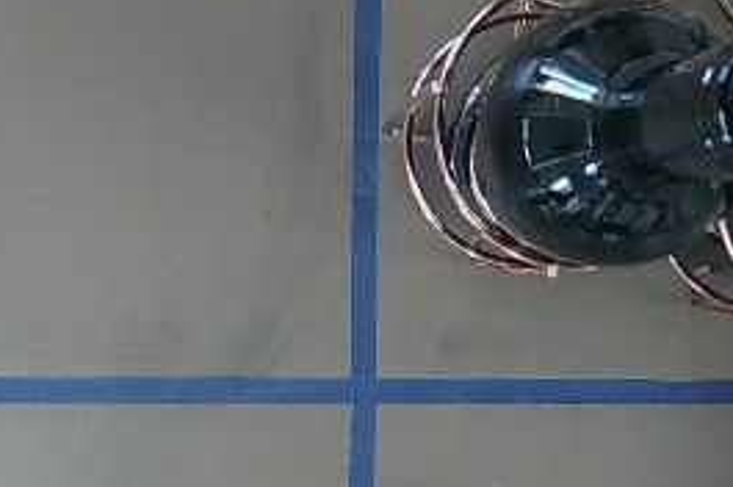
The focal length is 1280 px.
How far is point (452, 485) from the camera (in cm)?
50.1
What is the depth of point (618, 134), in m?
0.310
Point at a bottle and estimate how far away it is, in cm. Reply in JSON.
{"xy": [609, 128], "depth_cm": 31.2}
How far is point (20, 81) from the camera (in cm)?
47.9
